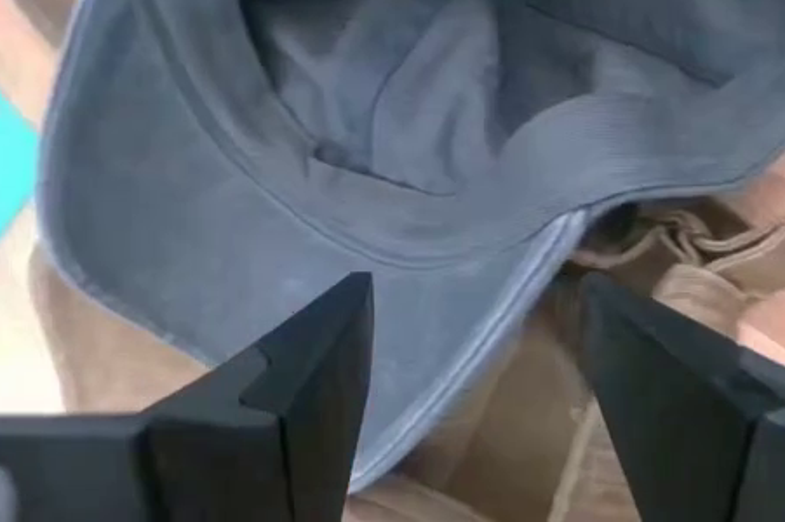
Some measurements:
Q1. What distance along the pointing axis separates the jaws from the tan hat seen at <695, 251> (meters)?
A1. Approximately 0.042 m.

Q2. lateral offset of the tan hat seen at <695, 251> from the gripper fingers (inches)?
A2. Should be 2.3 in to the right.

